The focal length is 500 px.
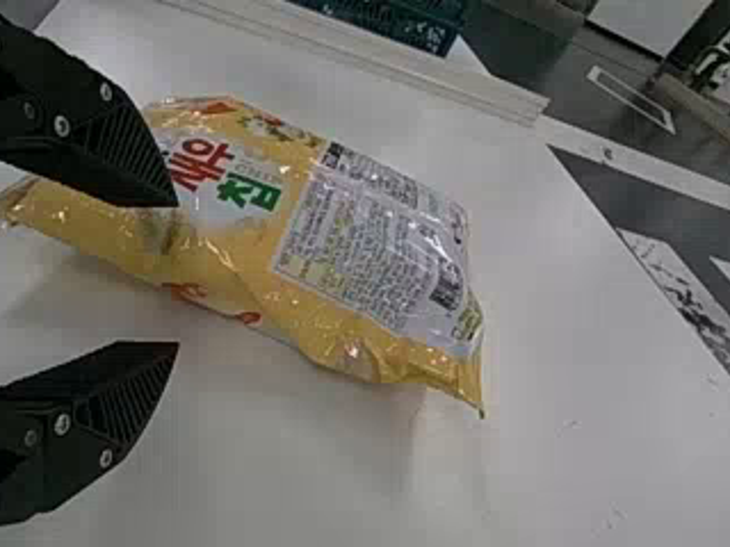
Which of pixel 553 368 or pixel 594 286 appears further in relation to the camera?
pixel 594 286

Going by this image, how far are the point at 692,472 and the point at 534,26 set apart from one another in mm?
7704

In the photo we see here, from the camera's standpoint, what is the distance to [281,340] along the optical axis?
264mm

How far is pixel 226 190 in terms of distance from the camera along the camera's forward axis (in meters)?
0.245

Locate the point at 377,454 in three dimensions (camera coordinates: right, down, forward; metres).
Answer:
(0.006, 0.088, 0.241)

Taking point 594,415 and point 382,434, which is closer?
point 382,434

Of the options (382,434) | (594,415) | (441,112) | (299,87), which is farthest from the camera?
(441,112)

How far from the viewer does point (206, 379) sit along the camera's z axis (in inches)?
9.12

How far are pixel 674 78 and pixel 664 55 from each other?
2478 mm

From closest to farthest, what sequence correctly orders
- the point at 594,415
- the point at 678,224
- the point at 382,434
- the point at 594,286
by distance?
the point at 382,434 < the point at 594,415 < the point at 594,286 < the point at 678,224

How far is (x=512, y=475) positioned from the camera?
0.267m

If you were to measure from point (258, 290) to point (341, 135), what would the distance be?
0.889 ft

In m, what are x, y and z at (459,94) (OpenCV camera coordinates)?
(0.126, -0.242, 0.676)

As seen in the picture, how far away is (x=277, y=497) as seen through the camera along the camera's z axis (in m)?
0.206

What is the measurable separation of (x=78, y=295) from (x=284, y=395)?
0.369 feet

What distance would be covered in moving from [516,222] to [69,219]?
0.386 m

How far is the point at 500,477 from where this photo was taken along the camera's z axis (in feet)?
0.862

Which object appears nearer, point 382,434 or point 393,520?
point 393,520

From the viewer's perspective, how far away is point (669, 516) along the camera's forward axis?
29.3 centimetres

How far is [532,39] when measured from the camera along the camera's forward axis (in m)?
5.993

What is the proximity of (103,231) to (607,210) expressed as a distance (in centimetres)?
303.8

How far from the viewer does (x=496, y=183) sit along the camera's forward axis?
1.745 feet

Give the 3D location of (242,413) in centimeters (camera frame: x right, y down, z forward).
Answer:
(-5.7, 6.5, 22.7)
